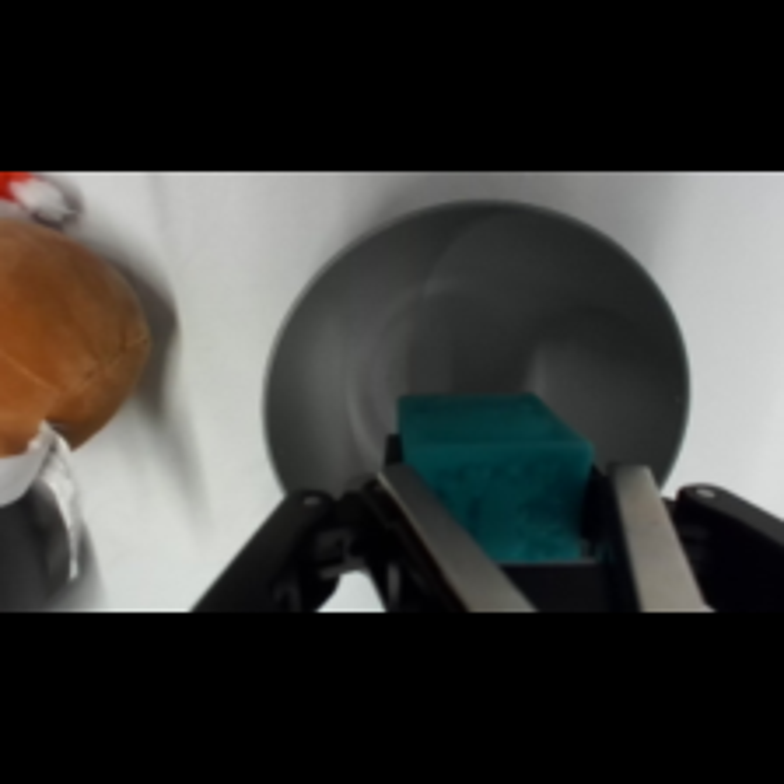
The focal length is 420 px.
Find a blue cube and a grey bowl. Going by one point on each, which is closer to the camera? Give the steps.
Blue cube: pixel (498, 477), depth ~ 11.9 cm
Grey bowl: pixel (351, 351), depth ~ 21.5 cm
Compare the depths: 11.9 < 21.5
Closer: blue cube
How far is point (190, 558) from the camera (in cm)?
26.3
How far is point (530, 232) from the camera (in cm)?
16.6
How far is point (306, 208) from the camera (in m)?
0.200
